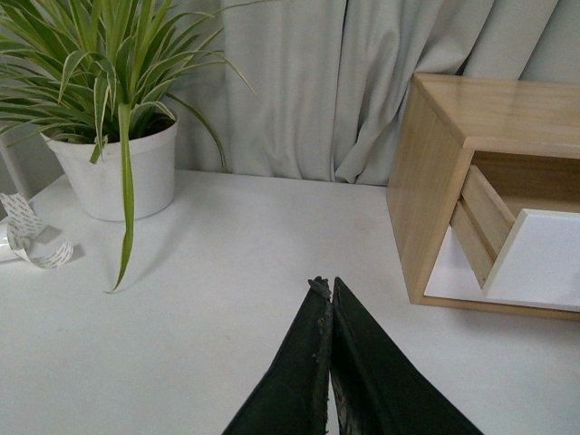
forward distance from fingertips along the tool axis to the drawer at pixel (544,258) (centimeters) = 12
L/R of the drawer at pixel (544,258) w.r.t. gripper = right
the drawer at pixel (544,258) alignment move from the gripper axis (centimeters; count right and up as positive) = (16, -8)
